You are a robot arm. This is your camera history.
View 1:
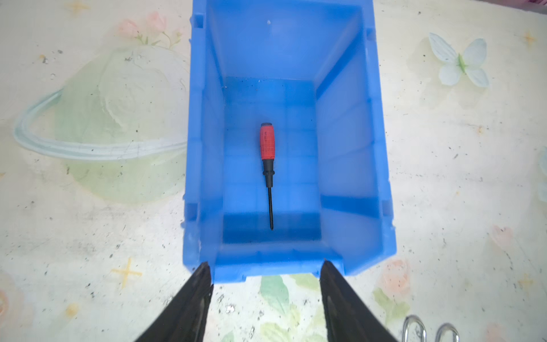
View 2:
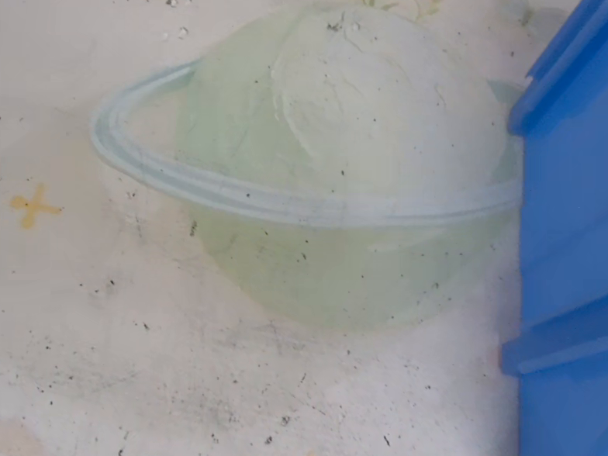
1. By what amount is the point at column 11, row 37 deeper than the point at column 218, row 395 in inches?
about 2.4 inches
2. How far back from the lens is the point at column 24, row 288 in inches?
about 10.1 inches
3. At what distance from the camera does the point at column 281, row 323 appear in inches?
about 10.3 inches
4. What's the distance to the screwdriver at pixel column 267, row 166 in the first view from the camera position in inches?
about 9.3 inches
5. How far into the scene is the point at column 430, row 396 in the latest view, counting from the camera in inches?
about 10.1 inches
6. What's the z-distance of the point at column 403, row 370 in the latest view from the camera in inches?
about 10.2 inches
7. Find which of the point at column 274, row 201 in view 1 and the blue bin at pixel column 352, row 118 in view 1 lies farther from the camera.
the point at column 274, row 201 in view 1
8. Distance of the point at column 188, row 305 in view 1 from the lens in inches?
about 2.7 inches
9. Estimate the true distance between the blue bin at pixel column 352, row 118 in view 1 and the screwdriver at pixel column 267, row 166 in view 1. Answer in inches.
about 4.2 inches
